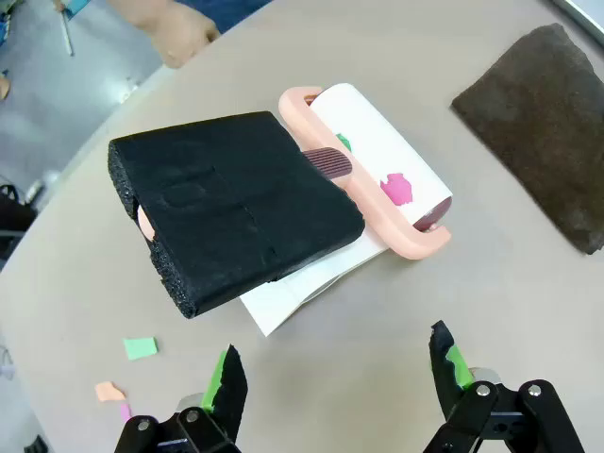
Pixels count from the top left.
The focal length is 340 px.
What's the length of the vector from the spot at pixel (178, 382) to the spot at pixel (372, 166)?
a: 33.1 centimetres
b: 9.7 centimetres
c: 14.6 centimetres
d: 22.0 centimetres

d: 22.0 centimetres

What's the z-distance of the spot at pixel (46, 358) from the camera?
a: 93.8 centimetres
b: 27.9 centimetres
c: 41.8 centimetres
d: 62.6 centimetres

b: 27.9 centimetres

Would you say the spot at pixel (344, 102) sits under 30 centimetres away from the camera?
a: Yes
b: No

a: Yes

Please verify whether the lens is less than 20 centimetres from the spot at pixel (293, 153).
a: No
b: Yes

b: Yes

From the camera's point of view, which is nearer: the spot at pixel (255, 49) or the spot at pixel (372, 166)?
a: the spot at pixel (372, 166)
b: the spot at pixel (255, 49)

a: the spot at pixel (372, 166)

